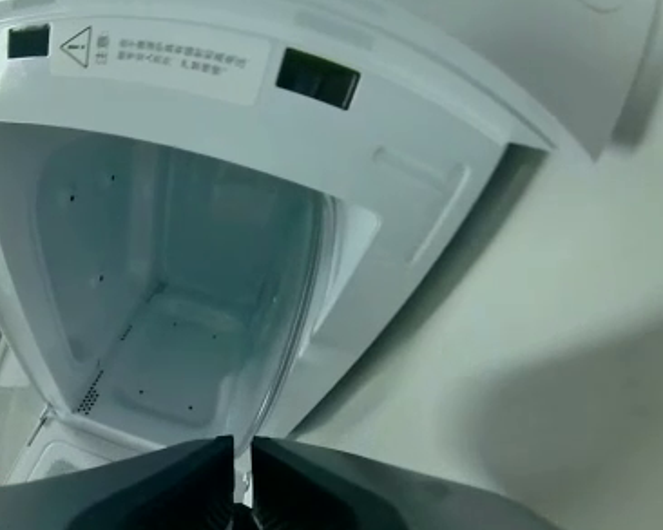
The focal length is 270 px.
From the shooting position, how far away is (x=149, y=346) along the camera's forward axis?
0.954ft

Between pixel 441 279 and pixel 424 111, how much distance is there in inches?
2.99

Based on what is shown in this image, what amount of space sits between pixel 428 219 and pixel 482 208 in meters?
0.039

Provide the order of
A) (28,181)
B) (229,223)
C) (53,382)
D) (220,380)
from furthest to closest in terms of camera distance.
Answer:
1. (229,223)
2. (220,380)
3. (53,382)
4. (28,181)

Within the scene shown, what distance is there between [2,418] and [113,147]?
3672 millimetres

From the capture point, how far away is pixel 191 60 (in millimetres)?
66

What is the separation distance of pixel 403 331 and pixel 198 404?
0.255 meters

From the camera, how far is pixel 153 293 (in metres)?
0.359

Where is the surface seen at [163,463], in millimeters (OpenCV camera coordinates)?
(-47, 60, 57)

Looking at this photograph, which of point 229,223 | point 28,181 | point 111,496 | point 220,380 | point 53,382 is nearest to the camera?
point 111,496

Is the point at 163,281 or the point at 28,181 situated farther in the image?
the point at 163,281

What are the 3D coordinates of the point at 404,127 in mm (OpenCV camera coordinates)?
(24, -42, 84)

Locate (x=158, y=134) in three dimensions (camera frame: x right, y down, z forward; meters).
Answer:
(-0.053, -0.045, 0.075)

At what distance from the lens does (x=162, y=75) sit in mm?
66

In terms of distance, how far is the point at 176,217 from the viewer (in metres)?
0.338

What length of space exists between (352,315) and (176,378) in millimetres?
276

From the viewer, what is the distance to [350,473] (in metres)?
0.071

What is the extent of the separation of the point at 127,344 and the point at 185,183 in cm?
22.7

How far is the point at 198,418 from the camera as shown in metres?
0.245

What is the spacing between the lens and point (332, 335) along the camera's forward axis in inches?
4.96

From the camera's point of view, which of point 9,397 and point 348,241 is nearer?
point 348,241

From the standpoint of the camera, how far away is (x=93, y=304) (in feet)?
0.697

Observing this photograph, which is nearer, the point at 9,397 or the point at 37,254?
the point at 37,254
